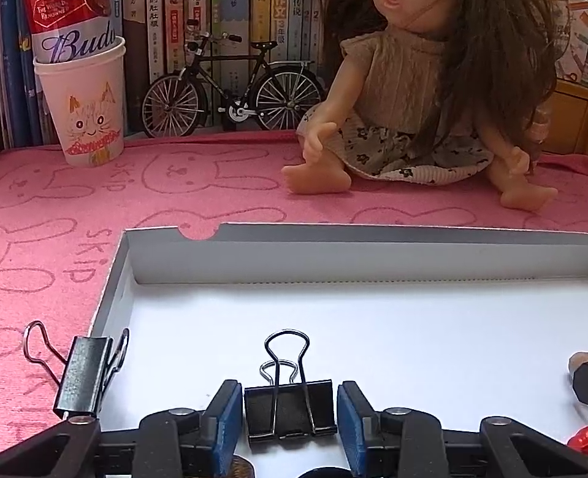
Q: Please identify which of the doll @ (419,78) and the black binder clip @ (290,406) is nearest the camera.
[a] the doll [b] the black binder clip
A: b
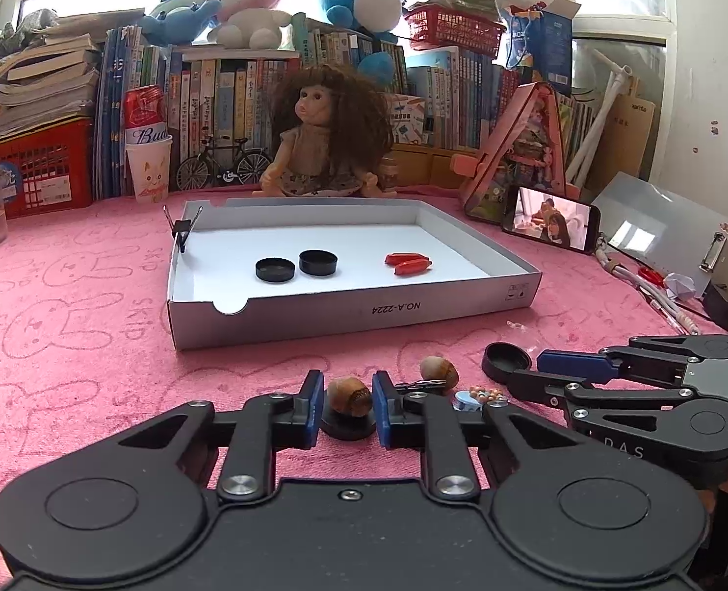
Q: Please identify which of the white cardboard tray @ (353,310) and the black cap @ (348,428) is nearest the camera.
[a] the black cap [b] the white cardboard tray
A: a
